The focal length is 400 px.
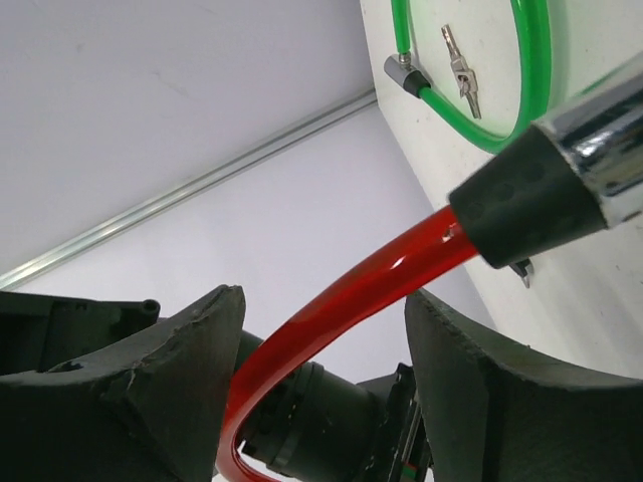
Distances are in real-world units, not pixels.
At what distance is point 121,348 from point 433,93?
349mm

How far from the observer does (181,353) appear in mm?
88

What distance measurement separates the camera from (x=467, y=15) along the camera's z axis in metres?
0.244

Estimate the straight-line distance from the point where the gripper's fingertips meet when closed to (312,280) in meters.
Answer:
0.586

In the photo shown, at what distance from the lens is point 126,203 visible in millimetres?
796

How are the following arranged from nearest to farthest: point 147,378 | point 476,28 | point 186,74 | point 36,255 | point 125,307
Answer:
point 147,378 < point 125,307 < point 476,28 < point 186,74 < point 36,255

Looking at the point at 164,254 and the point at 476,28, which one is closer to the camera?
the point at 476,28

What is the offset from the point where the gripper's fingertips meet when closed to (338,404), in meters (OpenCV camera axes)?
(0.008, 0.063, 0.051)

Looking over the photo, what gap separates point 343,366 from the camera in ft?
2.265

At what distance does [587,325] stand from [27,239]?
92.8 centimetres

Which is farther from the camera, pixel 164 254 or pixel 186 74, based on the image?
pixel 164 254

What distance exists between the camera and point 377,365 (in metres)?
0.677

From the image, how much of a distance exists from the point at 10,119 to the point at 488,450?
2.185ft

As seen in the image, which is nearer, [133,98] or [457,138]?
[457,138]

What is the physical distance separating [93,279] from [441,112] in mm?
808

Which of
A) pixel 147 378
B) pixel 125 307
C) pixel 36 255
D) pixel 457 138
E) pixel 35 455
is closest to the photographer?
pixel 35 455

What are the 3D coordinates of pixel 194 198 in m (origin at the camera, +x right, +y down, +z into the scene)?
(-0.269, -0.099, 0.831)

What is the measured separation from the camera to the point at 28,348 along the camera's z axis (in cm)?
16.3

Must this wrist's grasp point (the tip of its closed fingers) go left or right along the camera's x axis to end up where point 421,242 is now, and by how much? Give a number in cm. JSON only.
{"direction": "right", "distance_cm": 2.3}

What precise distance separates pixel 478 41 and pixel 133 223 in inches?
30.61

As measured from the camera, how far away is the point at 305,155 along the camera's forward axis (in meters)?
0.786

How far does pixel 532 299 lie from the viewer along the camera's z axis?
0.379 meters

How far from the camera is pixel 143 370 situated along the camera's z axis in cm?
7.0

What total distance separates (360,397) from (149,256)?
733 mm

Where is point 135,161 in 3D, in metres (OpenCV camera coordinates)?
(-0.330, -0.148, 0.692)

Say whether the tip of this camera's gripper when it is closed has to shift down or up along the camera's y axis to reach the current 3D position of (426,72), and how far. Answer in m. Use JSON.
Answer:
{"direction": "up", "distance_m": 0.181}

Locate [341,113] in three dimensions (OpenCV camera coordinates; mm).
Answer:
(37, -255, 765)
